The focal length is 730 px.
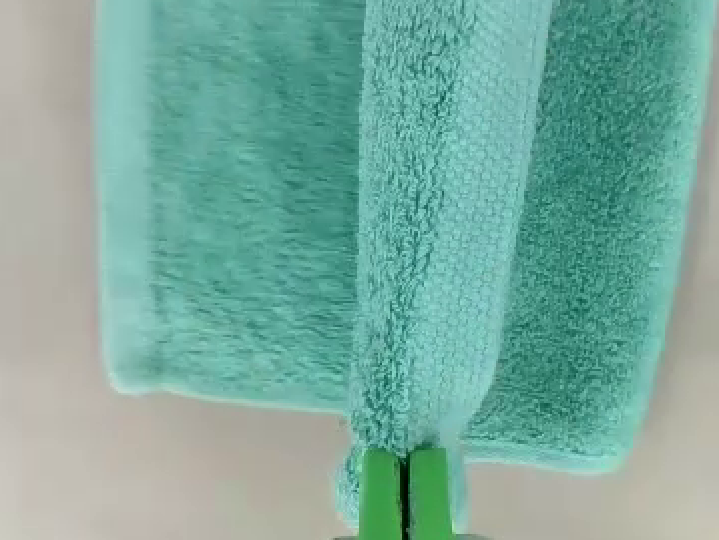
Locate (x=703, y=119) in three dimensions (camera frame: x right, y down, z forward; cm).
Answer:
(10.2, -4.6, 19.7)

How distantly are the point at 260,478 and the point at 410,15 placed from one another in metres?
0.175

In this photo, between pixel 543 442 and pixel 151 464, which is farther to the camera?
pixel 151 464

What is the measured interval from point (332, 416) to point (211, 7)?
138 millimetres

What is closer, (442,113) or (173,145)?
(442,113)

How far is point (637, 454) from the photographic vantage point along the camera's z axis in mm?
233

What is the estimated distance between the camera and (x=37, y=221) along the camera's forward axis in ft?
0.781

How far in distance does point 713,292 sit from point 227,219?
156 millimetres

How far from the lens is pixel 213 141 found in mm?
219

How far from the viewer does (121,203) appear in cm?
23.0

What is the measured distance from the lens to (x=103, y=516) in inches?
10.79

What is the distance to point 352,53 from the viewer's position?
20.5 cm

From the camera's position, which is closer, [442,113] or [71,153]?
[442,113]

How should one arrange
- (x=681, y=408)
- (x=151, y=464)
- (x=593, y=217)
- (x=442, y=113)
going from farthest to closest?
(x=151, y=464) → (x=681, y=408) → (x=593, y=217) → (x=442, y=113)

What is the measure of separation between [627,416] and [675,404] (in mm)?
19

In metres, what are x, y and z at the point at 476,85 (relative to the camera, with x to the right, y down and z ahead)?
(0.024, -0.039, 0.149)

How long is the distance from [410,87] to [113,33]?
11.4 centimetres

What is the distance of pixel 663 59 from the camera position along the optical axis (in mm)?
189

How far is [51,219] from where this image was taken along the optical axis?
23.7 cm

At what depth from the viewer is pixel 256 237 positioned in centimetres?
22.6

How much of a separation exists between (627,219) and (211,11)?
0.138 meters

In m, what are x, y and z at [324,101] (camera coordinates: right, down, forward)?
(-0.011, -0.049, 0.210)

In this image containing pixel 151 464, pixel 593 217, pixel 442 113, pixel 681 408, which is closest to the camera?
pixel 442 113
